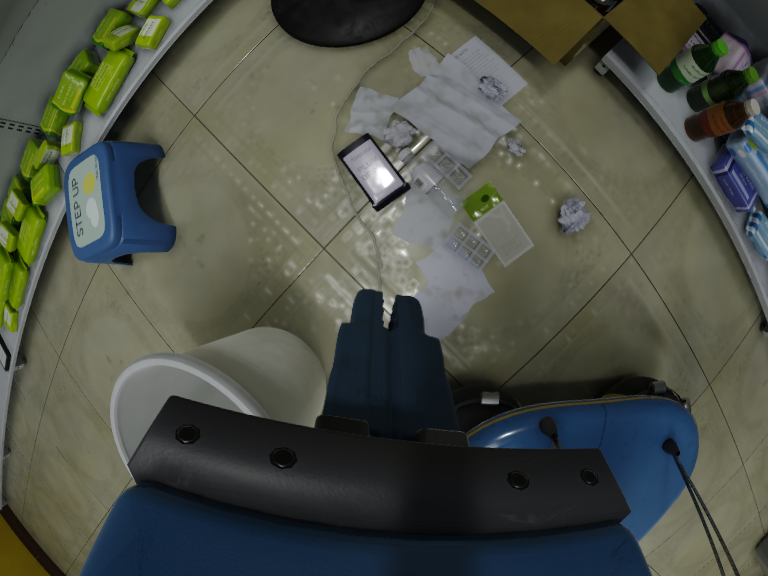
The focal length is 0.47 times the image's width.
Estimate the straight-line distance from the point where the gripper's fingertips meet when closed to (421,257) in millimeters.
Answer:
618

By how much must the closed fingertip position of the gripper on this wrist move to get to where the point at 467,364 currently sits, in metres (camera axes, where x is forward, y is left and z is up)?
(0.628, -0.185, -0.155)

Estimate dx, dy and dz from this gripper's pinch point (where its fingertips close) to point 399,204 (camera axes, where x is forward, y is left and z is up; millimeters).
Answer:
(598, -33, 189)

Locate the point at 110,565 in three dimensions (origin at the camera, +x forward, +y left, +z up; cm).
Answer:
(2.8, 3.6, -3.7)

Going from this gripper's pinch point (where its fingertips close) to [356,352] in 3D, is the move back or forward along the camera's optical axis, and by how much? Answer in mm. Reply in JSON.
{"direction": "back", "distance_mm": 49}

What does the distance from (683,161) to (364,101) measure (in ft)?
2.627

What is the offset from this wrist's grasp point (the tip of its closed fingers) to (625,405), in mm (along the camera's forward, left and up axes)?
(347, -409, -185)

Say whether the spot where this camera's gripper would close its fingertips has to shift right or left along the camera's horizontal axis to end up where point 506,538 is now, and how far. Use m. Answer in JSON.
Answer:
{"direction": "right", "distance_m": 0.021}

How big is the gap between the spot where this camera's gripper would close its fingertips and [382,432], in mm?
75

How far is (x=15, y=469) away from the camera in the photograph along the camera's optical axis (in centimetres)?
115.5

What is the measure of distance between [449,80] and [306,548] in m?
0.831

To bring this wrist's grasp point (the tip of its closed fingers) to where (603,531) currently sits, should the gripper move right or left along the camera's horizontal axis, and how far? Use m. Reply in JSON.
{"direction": "right", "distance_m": 0.041}

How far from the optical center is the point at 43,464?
1.072 m

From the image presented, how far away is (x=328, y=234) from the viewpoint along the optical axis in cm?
77.5

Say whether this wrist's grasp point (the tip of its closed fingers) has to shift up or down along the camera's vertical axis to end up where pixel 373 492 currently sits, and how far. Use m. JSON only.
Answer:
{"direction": "down", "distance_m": 0.019}

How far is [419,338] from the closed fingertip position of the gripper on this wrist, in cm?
3.8

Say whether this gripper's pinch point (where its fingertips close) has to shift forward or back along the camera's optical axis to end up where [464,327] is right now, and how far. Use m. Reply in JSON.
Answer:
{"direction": "forward", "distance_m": 0.618}

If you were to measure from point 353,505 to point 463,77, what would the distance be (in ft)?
2.726

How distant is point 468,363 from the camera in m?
0.780

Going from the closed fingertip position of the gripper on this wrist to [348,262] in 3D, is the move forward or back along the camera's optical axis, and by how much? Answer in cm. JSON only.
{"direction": "forward", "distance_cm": 62.5}
